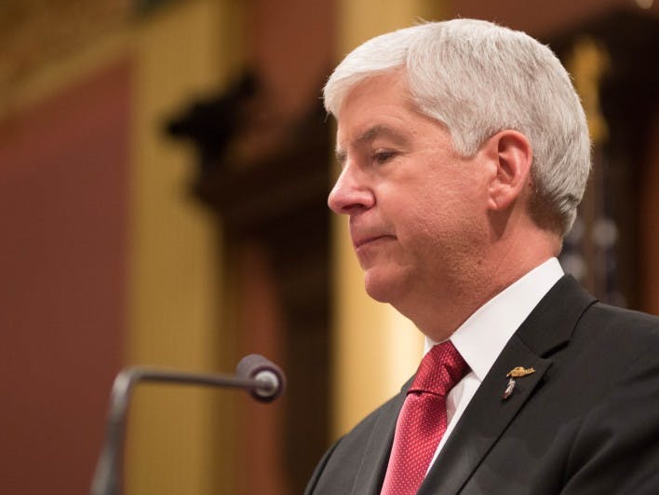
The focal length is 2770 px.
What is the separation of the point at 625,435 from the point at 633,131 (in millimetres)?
7984

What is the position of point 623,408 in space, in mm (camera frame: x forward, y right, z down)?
(2933, 311, 170)

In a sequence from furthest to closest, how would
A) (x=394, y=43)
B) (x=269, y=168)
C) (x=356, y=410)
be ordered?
(x=269, y=168) > (x=356, y=410) > (x=394, y=43)

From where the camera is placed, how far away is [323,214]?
529 inches

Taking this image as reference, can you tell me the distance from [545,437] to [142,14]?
42.8 feet

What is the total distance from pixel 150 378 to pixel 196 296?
30.0ft

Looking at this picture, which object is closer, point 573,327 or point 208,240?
point 573,327

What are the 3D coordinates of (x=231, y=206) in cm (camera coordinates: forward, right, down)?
(1405, -50, -21)

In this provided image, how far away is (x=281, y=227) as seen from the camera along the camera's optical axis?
1401 centimetres

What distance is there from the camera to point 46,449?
1659cm

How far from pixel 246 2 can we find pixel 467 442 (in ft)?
39.6

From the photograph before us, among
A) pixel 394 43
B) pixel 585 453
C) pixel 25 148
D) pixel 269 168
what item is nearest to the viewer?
pixel 585 453

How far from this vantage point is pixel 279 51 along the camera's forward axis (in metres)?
14.6

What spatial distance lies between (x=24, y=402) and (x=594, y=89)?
25.3 ft

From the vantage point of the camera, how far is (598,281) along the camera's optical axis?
32.2 feet

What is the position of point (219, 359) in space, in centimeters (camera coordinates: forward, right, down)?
(1433, -57, 58)

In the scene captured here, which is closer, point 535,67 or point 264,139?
point 535,67

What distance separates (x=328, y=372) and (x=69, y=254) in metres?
3.81

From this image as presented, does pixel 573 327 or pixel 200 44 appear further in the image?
pixel 200 44

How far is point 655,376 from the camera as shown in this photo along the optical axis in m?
2.97

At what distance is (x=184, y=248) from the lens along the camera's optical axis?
14739 mm

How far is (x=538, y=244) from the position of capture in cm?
347

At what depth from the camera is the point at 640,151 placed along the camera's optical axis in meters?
10.8
